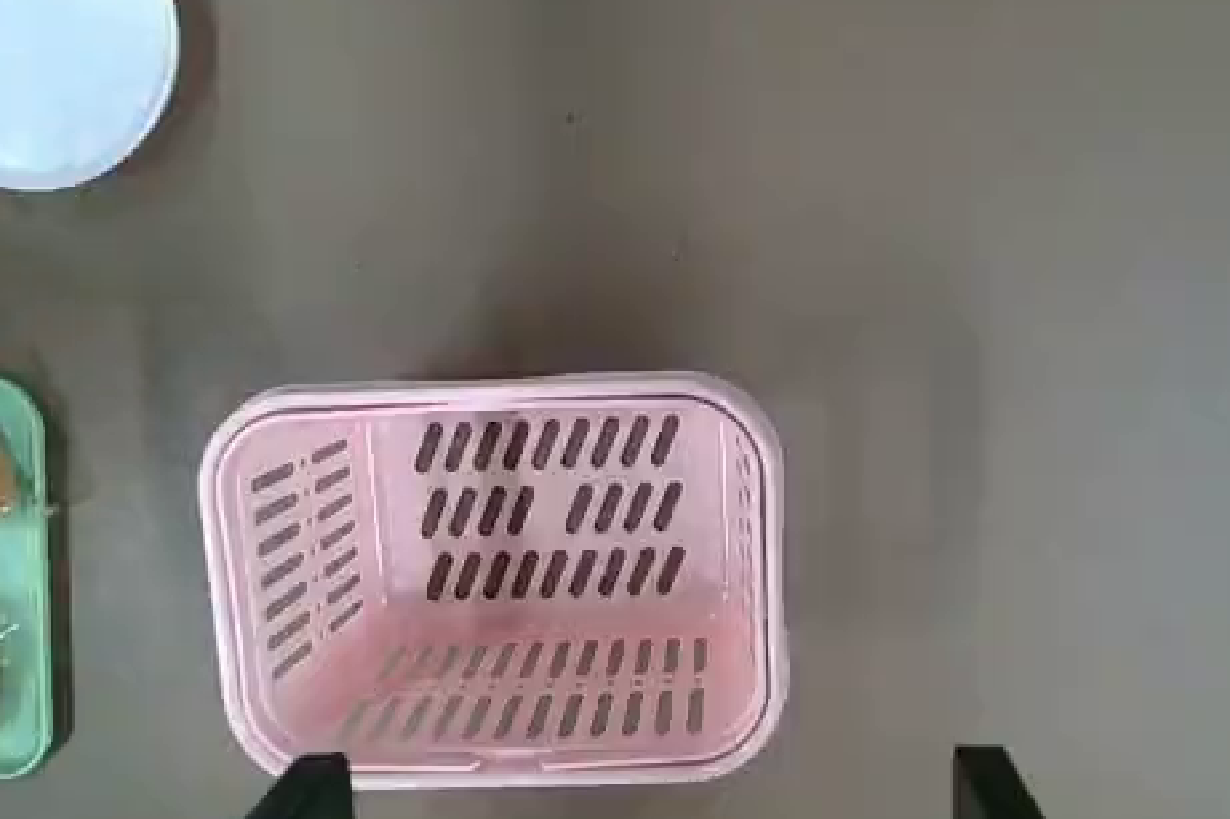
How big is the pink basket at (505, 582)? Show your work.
True size ≈ 27.4 cm
Edge pixels: (212, 593), (780, 574)
Apparent size = √((780 − 212)² + (593 − 574)²) = 568 px
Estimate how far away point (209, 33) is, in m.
0.601
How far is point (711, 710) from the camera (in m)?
0.533
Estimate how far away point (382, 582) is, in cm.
64.2
